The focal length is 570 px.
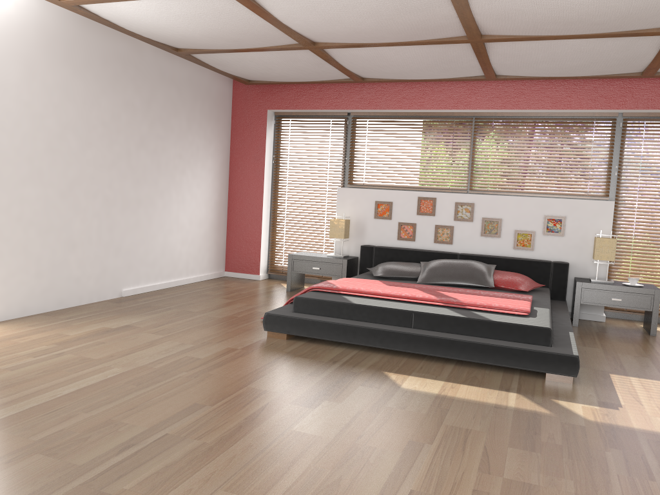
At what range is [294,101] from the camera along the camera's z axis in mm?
6842

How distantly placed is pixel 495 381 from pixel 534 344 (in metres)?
0.44

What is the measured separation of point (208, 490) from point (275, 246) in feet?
17.3

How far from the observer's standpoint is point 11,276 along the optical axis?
4370 mm

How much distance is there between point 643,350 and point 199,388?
11.6 ft

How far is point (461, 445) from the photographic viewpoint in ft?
8.39

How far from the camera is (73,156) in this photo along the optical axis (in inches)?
191

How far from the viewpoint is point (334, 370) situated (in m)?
3.56

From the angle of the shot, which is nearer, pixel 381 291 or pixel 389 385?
pixel 389 385

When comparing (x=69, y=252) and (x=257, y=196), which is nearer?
(x=69, y=252)

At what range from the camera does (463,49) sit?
15.8 ft

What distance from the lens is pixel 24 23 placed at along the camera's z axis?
14.1ft

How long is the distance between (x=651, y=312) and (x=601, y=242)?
77cm

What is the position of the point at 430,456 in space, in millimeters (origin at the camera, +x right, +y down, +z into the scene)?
(428, 888, 2426)

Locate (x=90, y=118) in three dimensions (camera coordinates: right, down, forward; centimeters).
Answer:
(-209, -112, 499)

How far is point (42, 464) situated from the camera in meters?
2.17

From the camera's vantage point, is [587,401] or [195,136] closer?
[587,401]

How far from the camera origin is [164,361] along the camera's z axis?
3.54m

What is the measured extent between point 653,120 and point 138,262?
17.5ft

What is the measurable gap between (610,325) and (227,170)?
4653mm

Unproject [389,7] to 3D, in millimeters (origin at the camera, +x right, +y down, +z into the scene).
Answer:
(391, -1575, 3750)

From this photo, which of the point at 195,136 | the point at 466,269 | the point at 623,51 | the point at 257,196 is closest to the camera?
the point at 623,51

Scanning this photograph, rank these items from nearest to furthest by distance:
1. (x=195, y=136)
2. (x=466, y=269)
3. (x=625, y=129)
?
1. (x=466, y=269)
2. (x=625, y=129)
3. (x=195, y=136)
